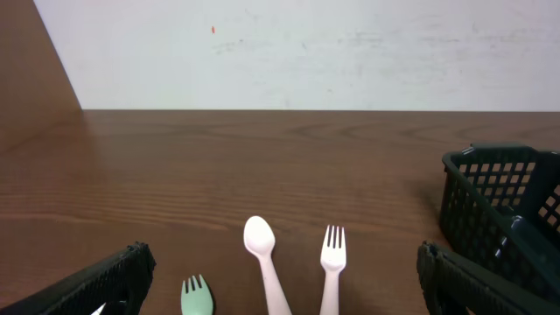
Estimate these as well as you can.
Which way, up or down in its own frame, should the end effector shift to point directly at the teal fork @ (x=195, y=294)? To aim directly at the teal fork @ (x=195, y=294), the end effector must shift, in its own frame, down.
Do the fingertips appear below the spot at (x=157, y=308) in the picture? No.
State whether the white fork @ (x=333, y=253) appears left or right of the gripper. The answer is right.
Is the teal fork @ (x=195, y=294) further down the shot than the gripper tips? Yes.
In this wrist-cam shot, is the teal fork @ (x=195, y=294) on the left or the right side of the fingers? My answer: left.
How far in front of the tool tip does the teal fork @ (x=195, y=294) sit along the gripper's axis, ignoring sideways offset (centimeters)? Roughly 10.2 cm.
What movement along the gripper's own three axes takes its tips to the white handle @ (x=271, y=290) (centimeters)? Move the gripper 0.9 cm to the left, 14.8 cm down and 10.7 cm forward.
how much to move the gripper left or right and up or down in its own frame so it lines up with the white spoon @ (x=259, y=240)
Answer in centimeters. To line the gripper up with the white spoon @ (x=259, y=240) in its own frame, it should move 2.4 cm to the left and 14.2 cm down.
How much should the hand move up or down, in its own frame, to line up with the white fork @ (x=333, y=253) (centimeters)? For the arm to point straight at the white fork @ (x=333, y=253), its up/down shift in the gripper's frame is 14.5 cm down.
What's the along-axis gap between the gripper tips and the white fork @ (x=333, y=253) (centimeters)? Looks like 14.9 cm.
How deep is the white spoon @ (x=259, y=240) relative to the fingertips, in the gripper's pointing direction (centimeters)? Close to 16.5 cm.
